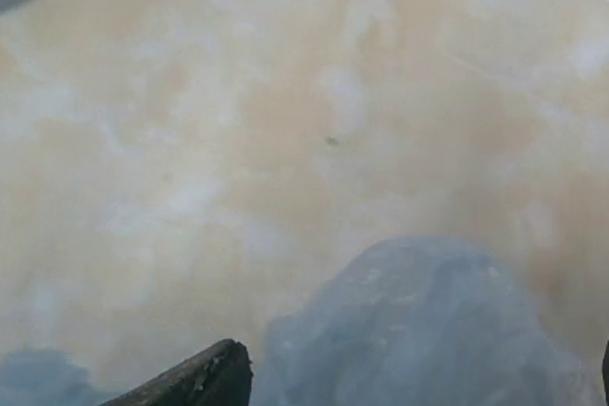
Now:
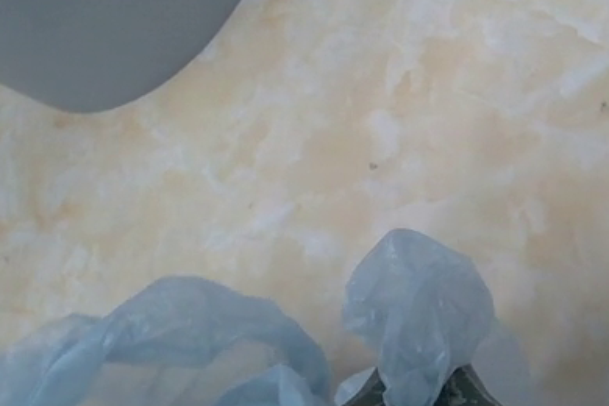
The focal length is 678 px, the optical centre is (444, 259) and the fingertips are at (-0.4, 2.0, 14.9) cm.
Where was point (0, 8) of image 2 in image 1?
out of view
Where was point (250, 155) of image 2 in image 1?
[164, 110]
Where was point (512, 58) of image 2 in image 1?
[514, 15]
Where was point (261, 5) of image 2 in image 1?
out of view
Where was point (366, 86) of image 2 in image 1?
[320, 32]
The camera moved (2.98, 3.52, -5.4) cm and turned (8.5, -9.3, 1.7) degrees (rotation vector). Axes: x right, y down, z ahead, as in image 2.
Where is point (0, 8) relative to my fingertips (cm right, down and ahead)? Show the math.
Same point in image 1: out of view, so can't triangulate
Depth ≈ 28.6 cm
Right of the camera ≈ -19.0 cm
Down from the camera ≈ -10.7 cm
Offset = (right, down, depth) - fingertips = (-19.0, -10.7, 28.6) - (-0.4, 2.0, 14.9) = (-18.6, -12.7, 13.7) cm
Between the fingers? no
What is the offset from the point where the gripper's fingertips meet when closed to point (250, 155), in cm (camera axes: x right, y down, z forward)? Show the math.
Same point in image 1: (164, 110)
Lens distortion: small
With the camera's turn undone = (164, 110) rotated by (-8.5, 9.3, -1.7) degrees = (287, 224)
Disparity in y = 224 - 155 = 69 px
Pixels from centre = 224 - 259 = -35 px
Depth = (focal length · move down - pixels from centre · move ahead) / disparity = (678 · 3.52 - (-35) · (-5.4)) / 69 = (2386.56 - 189) / 69 = 2197.56 / 69 = 31.8 cm
Right of the camera = (x - centre x) · depth / focal length = (250 - 444) · 31.8 / 678 = -9.1 cm
Down from the camera = (y - centre y) · depth / focal length = (155 - 259) · 31.8 / 678 = -4.9 cm
Offset = (right, down, depth) - fingertips = (-9.1, -4.9, 31.8) - (-0.4, 2.0, 14.9) = (-8.7, -6.9, 16.9) cm
Between the fingers? no
